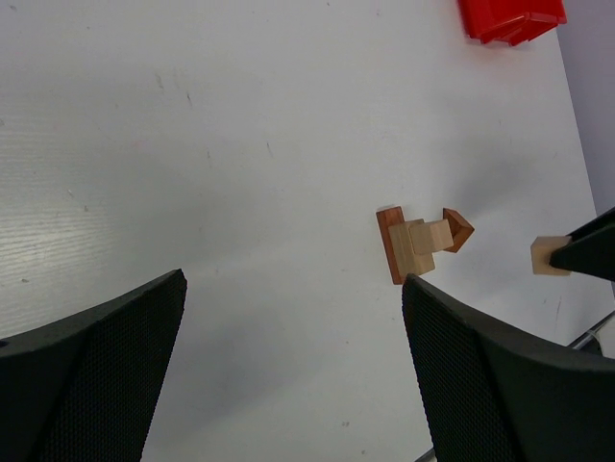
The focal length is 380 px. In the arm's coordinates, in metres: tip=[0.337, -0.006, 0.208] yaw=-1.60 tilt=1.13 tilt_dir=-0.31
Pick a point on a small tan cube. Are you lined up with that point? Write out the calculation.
Small tan cube: pixel (432, 236)
Going straight down, the gripper lands at: (179, 287)
Gap right in the image ≈ 0.234 m
Gap up in the image ≈ 0.057 m
Image right, in the arm's axes = (cos(yaw), sin(yaw)) = (cos(-1.60), sin(-1.60)) = (-0.029, -1.000)
Image up, in the arm's axes = (-sin(yaw), cos(yaw)) = (1.000, -0.029)
Move = gap right × image right + gap up × image up = 0.234 × (-0.029, -1.000) + 0.057 × (1.000, -0.029) = (0.050, -0.236) m
New position = tip + move = (0.337, -0.006) + (0.050, -0.236) = (0.387, -0.242) m
Distance to move = √(0.050² + (-0.236)²) = 0.241 m
Lined up (within 0.02 m)? 0.241 ≥ 0.02, so no
